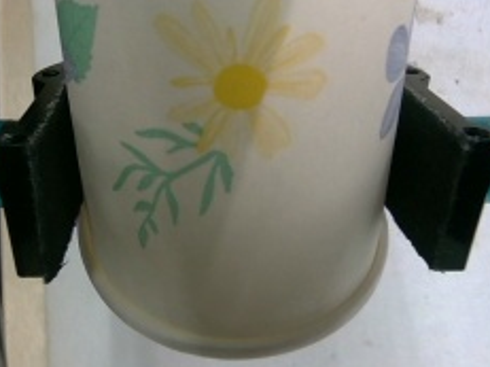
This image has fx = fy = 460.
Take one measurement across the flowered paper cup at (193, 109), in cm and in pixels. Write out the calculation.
True size ~ 5.9 cm
Opposite edges: (73, 109), (397, 109)
Size in the image = 397 - 73 = 324 px
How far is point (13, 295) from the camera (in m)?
0.157
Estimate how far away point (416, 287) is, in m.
0.173
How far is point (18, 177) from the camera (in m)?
0.081
